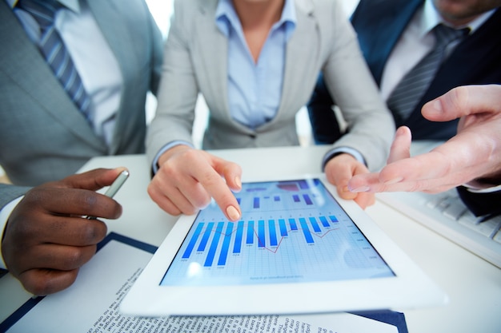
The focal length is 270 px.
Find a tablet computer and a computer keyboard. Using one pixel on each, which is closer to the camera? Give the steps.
Tablet computer: pixel (279, 259), depth ~ 20.1 cm
Computer keyboard: pixel (450, 220), depth ~ 25.9 cm
Compare the depths: 20.1 < 25.9
Closer: tablet computer
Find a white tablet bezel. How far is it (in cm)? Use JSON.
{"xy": [286, 294], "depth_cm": 17.1}
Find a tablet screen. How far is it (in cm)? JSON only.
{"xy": [275, 240], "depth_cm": 21.9}
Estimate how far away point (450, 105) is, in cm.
21.5
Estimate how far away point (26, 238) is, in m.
0.210
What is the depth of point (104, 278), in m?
0.225
